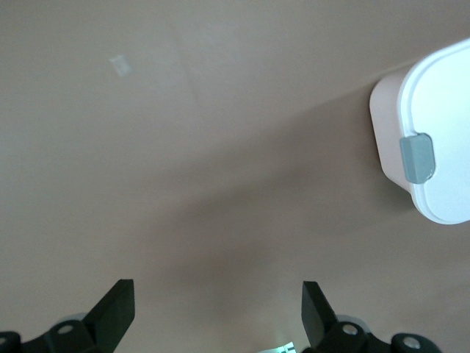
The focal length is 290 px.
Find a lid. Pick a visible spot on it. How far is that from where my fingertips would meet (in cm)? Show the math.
Where the fingertips would meet: at (219, 287), depth ≈ 16.4 cm
Lid: at (435, 92), depth ≈ 34.3 cm
Forward = object depth − fingertip depth = 34.3 − 16.4 = 17.9 cm
Right of the fingertips ≈ 25.1 cm
Down from the fingertips ≈ -16.8 cm
Total distance = √(forward² + right² + down²) = √(17.9² + 25.1² + (-16.8)²) = 35.1 cm
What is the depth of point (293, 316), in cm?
60.7
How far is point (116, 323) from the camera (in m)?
0.129
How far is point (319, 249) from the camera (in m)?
0.565
